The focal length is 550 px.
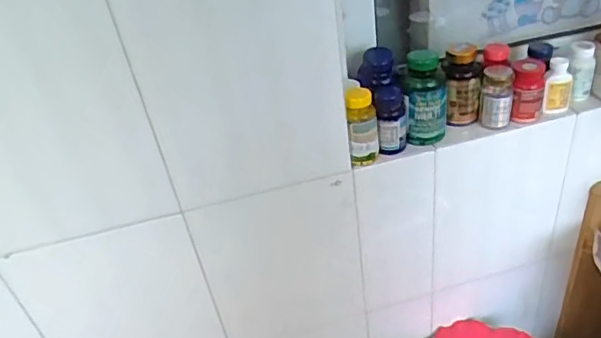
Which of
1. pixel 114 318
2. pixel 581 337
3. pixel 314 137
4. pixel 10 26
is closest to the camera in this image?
pixel 10 26

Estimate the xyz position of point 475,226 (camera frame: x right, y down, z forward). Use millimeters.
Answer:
(324, 105, 982)

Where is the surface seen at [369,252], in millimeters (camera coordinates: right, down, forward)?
(126, 151, 973)

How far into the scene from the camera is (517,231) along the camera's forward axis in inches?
39.48

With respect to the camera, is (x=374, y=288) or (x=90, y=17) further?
(x=374, y=288)

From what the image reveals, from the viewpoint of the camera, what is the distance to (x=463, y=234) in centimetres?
99.2

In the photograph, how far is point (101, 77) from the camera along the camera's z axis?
26.92 inches

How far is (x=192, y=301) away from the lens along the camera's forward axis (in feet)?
3.078

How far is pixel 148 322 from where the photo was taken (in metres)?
0.933

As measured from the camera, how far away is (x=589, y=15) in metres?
0.961

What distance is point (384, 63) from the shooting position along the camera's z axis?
0.842 meters

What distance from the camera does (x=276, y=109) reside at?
2.549 ft

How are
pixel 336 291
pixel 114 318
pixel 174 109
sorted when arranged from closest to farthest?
pixel 174 109 → pixel 114 318 → pixel 336 291

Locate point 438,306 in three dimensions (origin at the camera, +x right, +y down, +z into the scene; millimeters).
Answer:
(282, 281, 1083)

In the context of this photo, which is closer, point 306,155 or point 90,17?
point 90,17

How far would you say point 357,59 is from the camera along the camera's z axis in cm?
86.4

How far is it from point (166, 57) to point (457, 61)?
0.442 meters

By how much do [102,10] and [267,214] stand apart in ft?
1.208

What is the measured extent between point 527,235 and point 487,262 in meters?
0.093

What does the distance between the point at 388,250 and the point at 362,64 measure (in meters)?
0.341

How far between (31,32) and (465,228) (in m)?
0.735

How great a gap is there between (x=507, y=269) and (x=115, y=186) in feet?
2.428

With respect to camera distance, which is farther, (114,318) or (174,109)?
(114,318)
